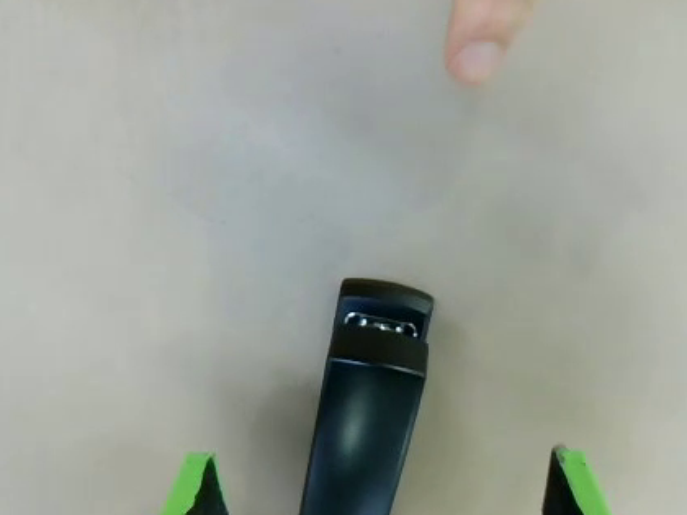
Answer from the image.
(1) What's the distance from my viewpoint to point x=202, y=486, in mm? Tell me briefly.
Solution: Depth: 122 mm.
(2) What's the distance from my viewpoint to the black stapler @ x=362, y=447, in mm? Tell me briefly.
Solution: Depth: 161 mm.
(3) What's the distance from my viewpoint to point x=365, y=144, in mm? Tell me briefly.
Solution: Depth: 200 mm.
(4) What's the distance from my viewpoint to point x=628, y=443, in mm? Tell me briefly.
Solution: Depth: 207 mm.
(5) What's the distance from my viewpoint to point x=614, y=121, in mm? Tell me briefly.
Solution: Depth: 191 mm.
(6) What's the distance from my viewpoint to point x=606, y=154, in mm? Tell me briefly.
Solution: Depth: 193 mm.
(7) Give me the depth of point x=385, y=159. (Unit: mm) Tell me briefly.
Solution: Depth: 200 mm.
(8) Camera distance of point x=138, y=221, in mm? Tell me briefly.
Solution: Close to 211 mm.
